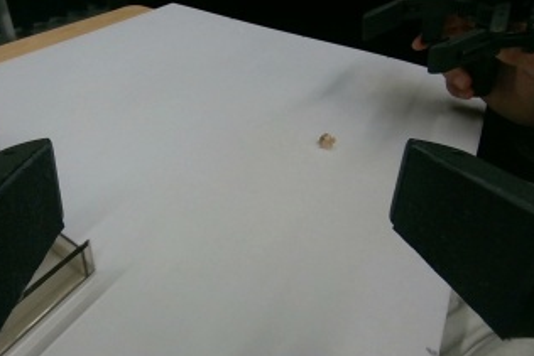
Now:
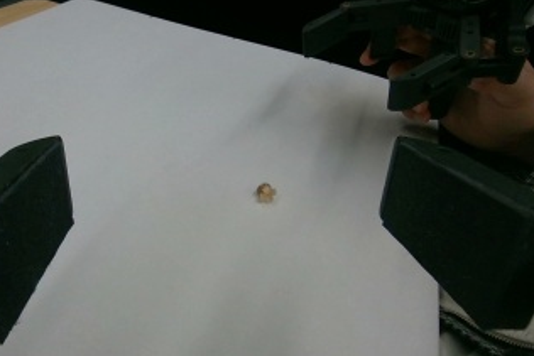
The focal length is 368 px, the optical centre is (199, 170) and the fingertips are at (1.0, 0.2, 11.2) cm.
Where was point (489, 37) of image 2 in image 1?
[523, 22]
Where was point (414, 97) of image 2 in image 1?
[448, 61]
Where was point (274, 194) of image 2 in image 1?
[334, 142]
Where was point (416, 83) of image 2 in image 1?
[450, 50]
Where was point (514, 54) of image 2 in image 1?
out of view
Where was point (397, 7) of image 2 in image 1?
out of view
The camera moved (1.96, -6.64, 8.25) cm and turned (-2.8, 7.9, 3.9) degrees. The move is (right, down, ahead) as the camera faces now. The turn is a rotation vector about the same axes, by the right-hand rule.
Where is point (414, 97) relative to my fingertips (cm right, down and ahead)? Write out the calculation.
Match in image 1: (448, 61)
Lens distortion: small
With the camera's turn undone = (448, 61) rotated by (2.8, -7.9, -3.9) degrees = (375, 36)
Disparity in y = 36 − 97 = -61 px
Pixels from centre = 36 − 170 = -134 px
Depth = (focal length × move down − pixels from centre × move ahead) / disparity = (368 × (-6.64) − (-134) × 8.25) / (-61) = (-2443.52 − (-1105.5)) / (-61) = -1338.02 / (-61) = 21.9 cm
Right of the camera ≈ 13.0 cm
Down from the camera ≈ -4.4 cm
From the fingertips = (right, down, depth) − fingertips = (13.0, -4.4, 21.9) − (1.0, 0.2, 11.2) = (12.0, -4.6, 10.7) cm
If I closed now, would that point be between the fingertips? no
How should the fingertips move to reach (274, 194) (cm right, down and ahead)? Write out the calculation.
Match in image 1: (334, 142)
Lens distortion: small
With the camera's turn undone = (334, 142) rotated by (2.8, -7.9, -3.9) degrees = (277, 118)
Disparity in y = 118 − 194 = -76 px
Pixels from centre = 118 − 170 = -52 px
Depth = (focal length × move down − pixels from centre × move ahead) / disparity = (368 × (-6.64) − (-52) × 8.25) / (-76) = (-2443.52 − (-429)) / (-76) = -2014.52 / (-76) = 26.5 cm
Right of the camera = (x − centre x) × depth / focal length = (274 − 199) × 26.5 / 368 = 5.4 cm
Down from the camera = (y − centre y) × depth / focal length = (194 − 170) × 26.5 / 368 = 1.7 cm
From the fingertips = (right, down, depth) − fingertips = (5.4, 1.7, 26.5) − (1.0, 0.2, 11.2) = (4.4, 1.5, 15.3) cm
If I closed now, would that point be between the fingertips? no
